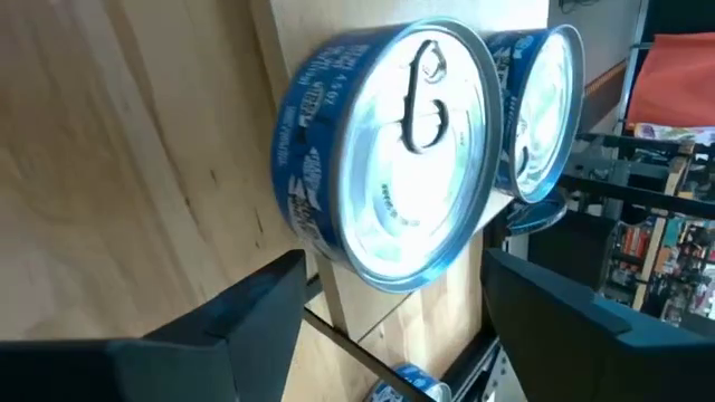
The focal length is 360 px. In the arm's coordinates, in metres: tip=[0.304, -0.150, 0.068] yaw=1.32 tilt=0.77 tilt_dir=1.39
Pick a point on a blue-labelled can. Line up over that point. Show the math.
Blue-labelled can: at (537, 56)
Where the gripper would land: (263, 203)
Error right in the picture ≈ 0.094 m
Error up in the picture ≈ 0.063 m
Picture right, in the arm's axes = (cos(yaw), sin(yaw)) = (cos(1.32), sin(1.32)) = (0.248, 0.969)
Picture up, in the arm's axes = (-sin(yaw), cos(yaw)) = (-0.969, 0.248)
Move = error right * picture right + error up * picture up = 0.094 * (0.248, 0.969) + 0.063 * (-0.969, 0.248) = (-0.038, 0.107) m
Target = tip + move = (0.304, -0.150) + (-0.038, 0.107) = (0.266, -0.043) m
Length of the move = sqrt((-0.038)^2 + 0.107^2) = 0.114 m
Lined up before the move (within 0.02 m)? 0.114 >= 0.02, so no
